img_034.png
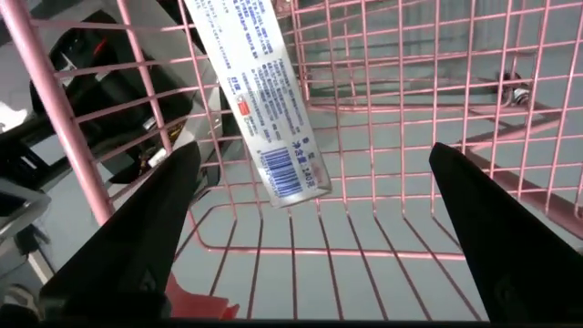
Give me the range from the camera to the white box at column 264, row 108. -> about 17.0 cm
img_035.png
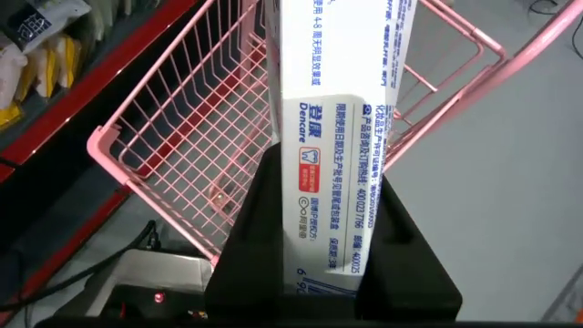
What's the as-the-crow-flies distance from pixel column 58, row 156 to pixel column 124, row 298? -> about 42.4 cm
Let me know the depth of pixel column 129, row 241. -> about 108.9 cm
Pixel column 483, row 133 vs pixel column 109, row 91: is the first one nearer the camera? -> no
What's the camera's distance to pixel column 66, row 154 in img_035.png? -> about 79.4 cm
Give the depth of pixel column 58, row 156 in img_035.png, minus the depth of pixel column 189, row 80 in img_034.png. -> 14.3 cm
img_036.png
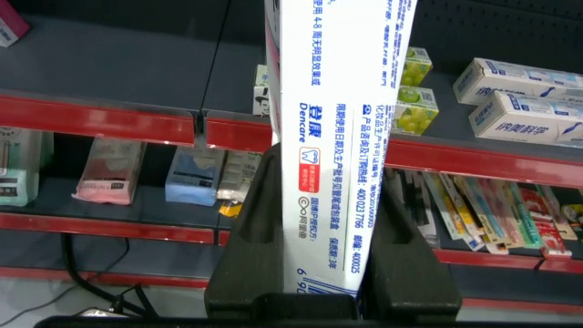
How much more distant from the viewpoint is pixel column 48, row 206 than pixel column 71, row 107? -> about 34.7 cm
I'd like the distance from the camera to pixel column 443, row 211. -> about 78.7 cm
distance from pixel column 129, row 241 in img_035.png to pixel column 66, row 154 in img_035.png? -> about 42.9 cm
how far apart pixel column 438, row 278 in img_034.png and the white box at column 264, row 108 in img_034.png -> about 109.1 cm
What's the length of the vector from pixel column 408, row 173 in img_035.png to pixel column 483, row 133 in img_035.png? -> about 35.7 cm
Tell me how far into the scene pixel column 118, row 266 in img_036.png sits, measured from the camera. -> about 103.0 cm
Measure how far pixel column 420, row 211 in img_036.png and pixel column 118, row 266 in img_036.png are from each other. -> about 99.0 cm
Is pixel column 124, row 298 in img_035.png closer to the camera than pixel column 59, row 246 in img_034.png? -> yes
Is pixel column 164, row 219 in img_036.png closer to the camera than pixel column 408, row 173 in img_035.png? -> yes
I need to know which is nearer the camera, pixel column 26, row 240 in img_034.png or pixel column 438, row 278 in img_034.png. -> pixel column 438, row 278 in img_034.png
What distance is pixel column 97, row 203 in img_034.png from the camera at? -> about 14.4 cm
